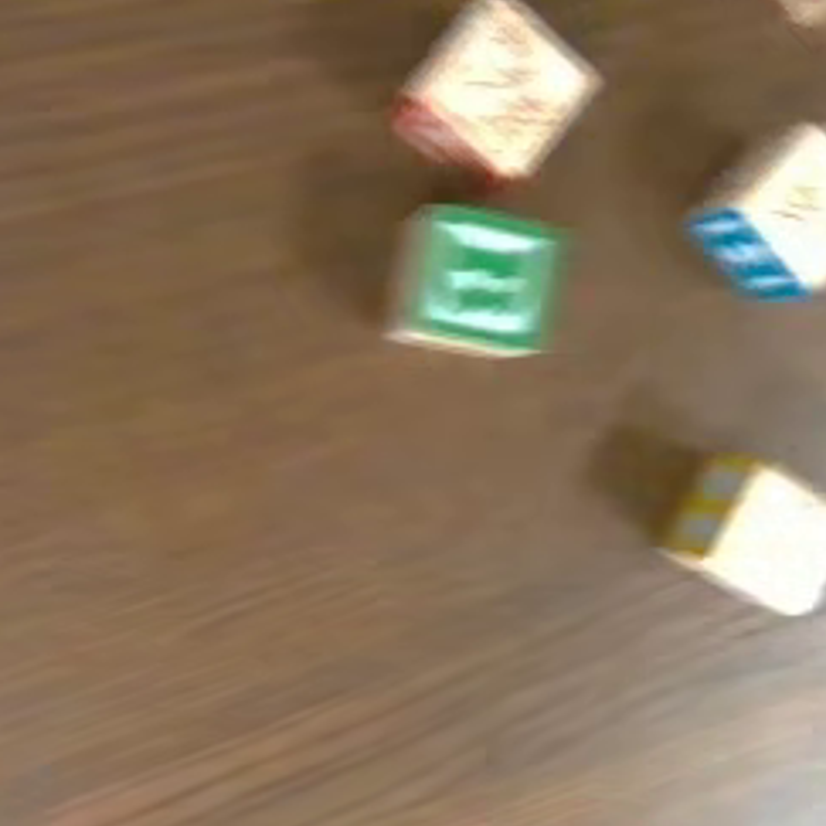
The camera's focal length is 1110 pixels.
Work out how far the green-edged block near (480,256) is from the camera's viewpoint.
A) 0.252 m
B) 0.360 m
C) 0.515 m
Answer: A
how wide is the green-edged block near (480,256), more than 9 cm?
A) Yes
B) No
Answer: B
